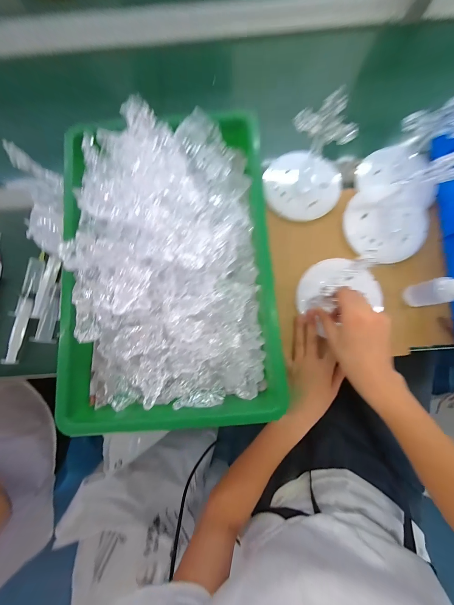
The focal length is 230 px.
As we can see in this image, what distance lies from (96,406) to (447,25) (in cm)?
115.6

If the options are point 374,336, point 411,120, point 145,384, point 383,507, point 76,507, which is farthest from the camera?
point 76,507

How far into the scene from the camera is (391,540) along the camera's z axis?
0.997 ft

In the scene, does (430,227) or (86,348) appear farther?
(430,227)

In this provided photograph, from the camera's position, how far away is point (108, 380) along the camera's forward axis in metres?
0.30

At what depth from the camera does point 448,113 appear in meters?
0.30

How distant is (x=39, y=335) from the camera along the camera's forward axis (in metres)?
0.36

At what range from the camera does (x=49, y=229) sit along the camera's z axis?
1.266 feet

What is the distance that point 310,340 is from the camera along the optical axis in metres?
0.35

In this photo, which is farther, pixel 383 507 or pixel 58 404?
pixel 383 507

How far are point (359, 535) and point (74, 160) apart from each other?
629 millimetres

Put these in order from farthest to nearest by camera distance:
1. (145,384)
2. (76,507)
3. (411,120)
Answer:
(76,507)
(411,120)
(145,384)

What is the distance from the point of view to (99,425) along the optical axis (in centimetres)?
25.6

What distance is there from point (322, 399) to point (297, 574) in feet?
0.57

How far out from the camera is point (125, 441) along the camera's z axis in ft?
1.82

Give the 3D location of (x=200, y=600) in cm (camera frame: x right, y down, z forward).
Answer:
(-2.5, 28.9, 22.1)

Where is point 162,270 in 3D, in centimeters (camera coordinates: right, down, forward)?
(-8.5, -4.3, 30.0)

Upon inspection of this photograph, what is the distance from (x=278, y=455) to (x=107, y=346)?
0.29 m

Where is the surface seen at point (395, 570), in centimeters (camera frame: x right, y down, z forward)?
(19.0, 30.3, 25.7)

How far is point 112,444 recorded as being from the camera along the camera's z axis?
1.745ft

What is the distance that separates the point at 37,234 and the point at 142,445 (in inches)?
21.53

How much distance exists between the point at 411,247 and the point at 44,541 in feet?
3.05

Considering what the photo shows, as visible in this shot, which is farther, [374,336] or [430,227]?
[430,227]
